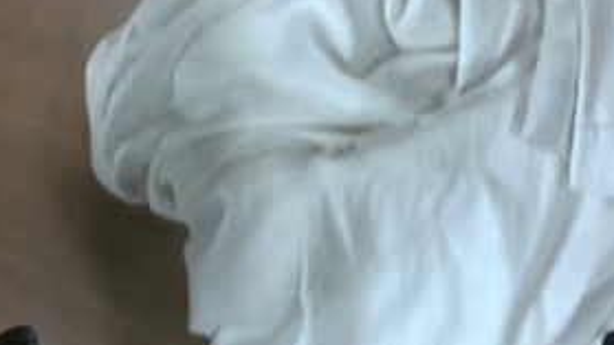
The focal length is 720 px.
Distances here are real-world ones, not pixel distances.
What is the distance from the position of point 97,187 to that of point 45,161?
0.04 metres

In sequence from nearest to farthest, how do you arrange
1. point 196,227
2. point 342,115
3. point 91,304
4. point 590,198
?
1. point 590,198
2. point 342,115
3. point 196,227
4. point 91,304

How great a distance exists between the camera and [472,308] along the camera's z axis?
0.851 feet

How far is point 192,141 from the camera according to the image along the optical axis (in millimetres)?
322

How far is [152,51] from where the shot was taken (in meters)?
0.34

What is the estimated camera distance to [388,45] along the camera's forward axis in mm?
283

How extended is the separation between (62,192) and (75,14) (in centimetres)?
9.9

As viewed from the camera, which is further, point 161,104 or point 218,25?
point 161,104

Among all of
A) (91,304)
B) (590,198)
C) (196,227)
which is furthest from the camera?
(91,304)

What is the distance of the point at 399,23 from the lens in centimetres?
28.1

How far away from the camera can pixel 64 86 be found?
1.307ft

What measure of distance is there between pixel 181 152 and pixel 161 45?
0.06 metres

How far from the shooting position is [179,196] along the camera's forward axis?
0.32 m

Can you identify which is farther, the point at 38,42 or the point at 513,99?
the point at 38,42

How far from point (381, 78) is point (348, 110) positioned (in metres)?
0.02

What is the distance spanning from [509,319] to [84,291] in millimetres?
228

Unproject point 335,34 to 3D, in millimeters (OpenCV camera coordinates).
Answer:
(12, -56, 283)

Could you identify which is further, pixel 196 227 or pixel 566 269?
pixel 196 227

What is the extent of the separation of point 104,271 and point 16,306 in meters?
0.06

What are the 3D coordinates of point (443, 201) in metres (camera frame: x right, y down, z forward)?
(0.049, 0.010, 0.258)

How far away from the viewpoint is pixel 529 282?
10.08 inches

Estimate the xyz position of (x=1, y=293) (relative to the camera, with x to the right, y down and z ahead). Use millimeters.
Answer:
(-169, 66, 410)

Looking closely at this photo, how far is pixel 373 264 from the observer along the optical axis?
26.4 cm
